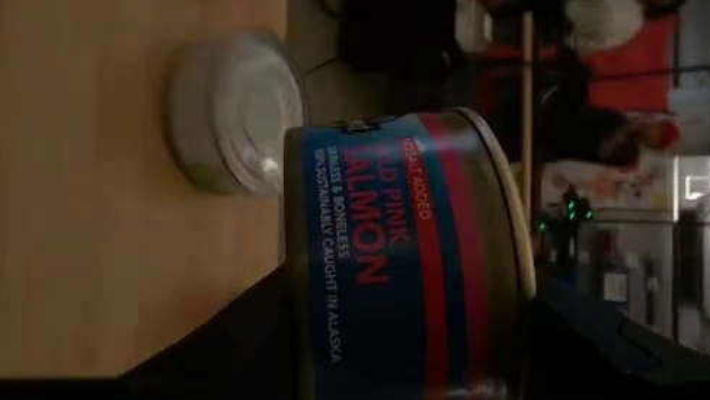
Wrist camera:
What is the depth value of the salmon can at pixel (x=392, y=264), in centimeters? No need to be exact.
8 centimeters
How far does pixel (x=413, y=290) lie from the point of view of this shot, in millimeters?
84 millimeters
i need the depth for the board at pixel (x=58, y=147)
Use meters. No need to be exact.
0.18 meters
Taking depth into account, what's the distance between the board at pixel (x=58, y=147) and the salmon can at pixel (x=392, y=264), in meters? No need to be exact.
0.16 meters
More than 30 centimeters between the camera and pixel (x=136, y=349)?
no
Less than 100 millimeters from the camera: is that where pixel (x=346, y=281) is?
yes
